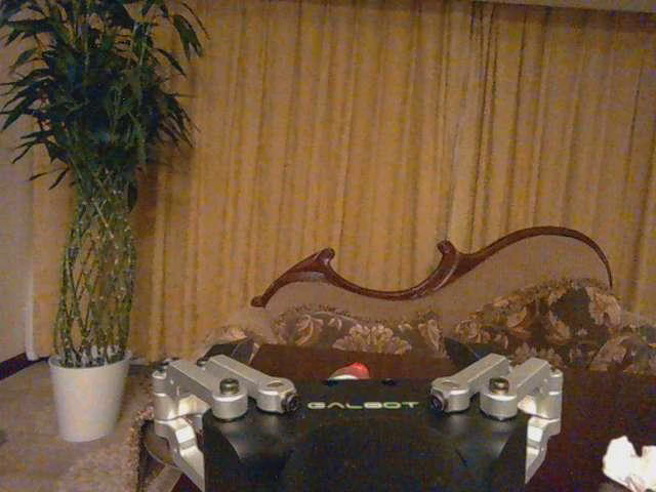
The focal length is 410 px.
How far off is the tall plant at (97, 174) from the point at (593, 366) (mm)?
2103 mm
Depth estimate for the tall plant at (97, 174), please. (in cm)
169.2 cm
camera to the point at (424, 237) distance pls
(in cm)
239.3 cm
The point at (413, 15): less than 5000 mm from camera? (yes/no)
yes
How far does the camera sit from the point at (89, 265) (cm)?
176.8 cm
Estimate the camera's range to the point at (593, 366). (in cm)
147.4 cm
